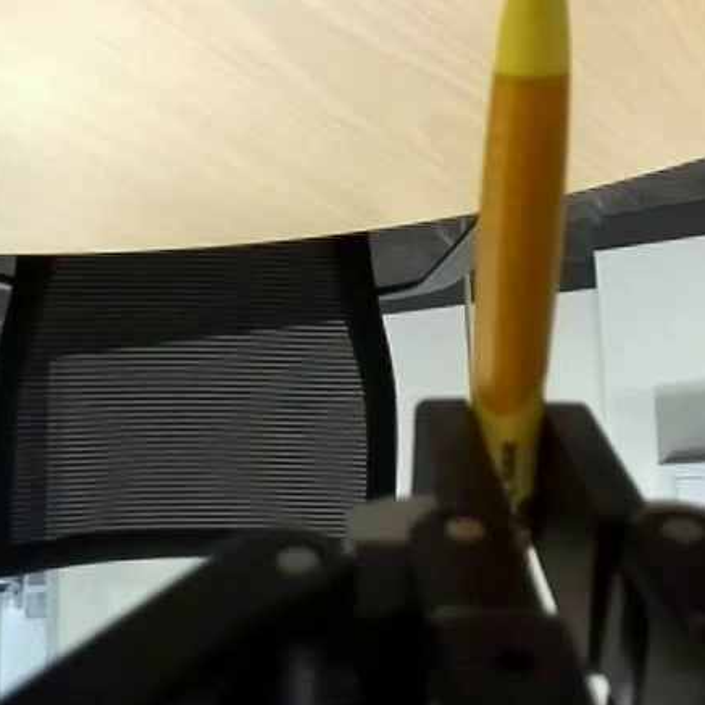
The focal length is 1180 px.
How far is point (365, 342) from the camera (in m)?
1.38
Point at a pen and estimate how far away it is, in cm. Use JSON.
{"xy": [523, 196], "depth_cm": 14.8}
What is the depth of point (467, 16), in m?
0.46
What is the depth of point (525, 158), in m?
0.15
